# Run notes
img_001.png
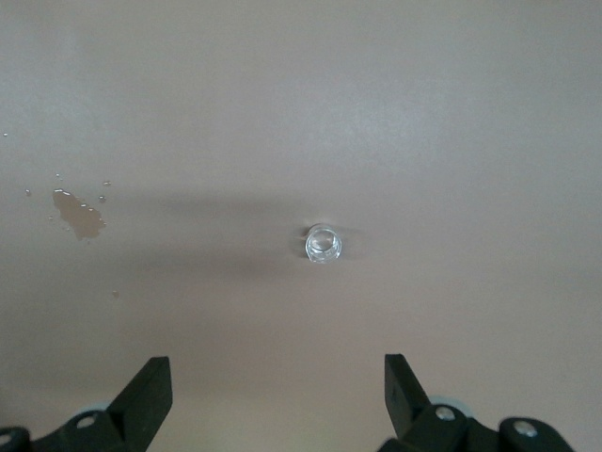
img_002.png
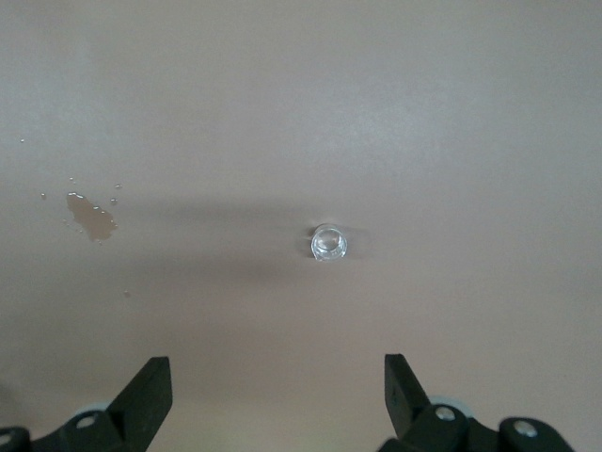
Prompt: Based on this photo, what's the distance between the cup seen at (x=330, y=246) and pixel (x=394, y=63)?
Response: roughly 11.4 inches

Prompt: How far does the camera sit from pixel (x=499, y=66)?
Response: roughly 20.7 inches

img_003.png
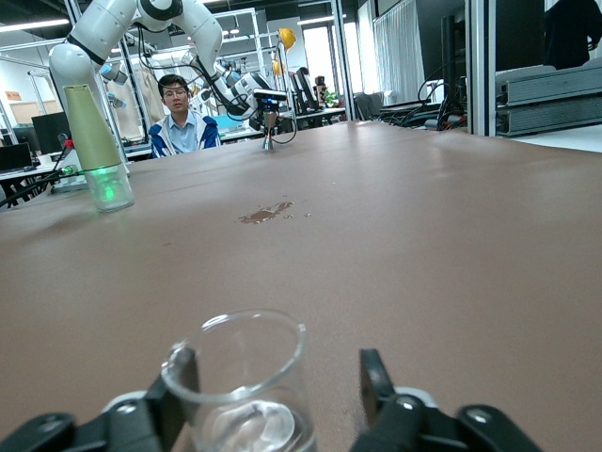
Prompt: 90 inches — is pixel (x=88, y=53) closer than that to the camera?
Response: yes

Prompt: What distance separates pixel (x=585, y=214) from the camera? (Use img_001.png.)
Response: roughly 22.2 inches

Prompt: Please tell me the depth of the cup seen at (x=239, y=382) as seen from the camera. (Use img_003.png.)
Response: roughly 7.7 inches

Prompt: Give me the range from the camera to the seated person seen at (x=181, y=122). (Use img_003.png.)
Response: roughly 93.6 inches

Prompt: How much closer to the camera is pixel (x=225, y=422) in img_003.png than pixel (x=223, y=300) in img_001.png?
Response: 17.1 inches

